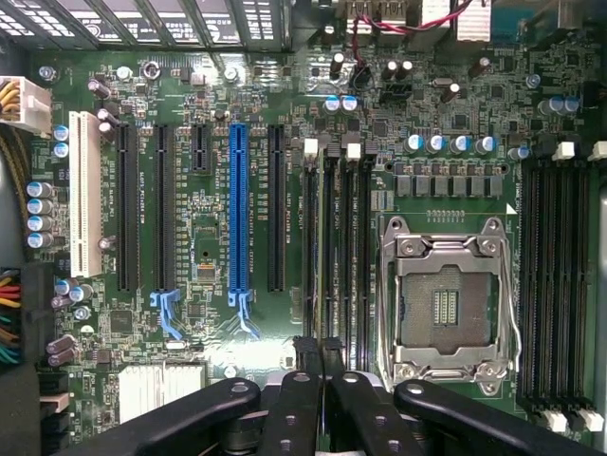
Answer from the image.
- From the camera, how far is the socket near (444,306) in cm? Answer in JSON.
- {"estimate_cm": 21.2}
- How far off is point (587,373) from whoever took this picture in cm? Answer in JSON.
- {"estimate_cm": 21.6}
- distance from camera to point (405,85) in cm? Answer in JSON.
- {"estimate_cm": 19.9}
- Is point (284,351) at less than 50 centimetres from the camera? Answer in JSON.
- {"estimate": true}
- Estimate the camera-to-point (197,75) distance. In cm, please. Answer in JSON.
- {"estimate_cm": 20.6}
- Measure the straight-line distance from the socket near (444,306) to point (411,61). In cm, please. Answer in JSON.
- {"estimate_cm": 14.0}
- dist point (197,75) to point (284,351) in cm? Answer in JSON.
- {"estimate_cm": 16.2}
